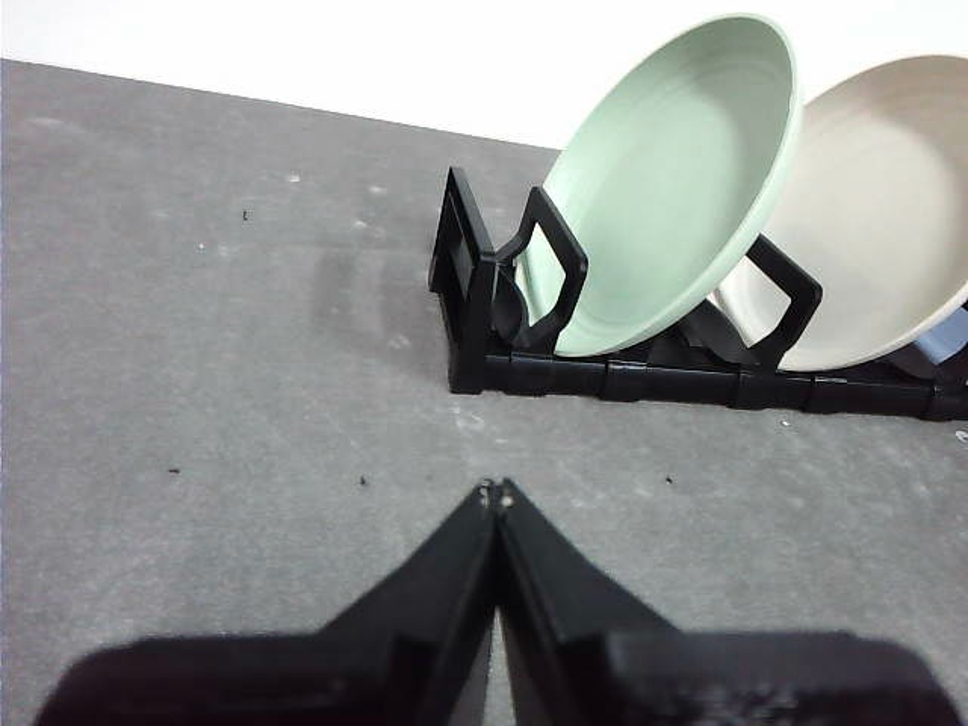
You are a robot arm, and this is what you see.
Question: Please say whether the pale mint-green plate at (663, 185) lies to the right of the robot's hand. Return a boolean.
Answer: true

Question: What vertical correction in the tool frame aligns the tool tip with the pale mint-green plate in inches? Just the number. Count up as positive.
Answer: 1.2

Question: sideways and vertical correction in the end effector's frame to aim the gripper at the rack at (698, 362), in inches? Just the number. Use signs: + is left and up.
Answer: (-4.7, -2.8)

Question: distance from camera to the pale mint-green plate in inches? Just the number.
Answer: 15.3

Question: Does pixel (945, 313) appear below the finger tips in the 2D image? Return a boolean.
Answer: false

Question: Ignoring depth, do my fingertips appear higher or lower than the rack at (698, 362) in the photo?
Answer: lower

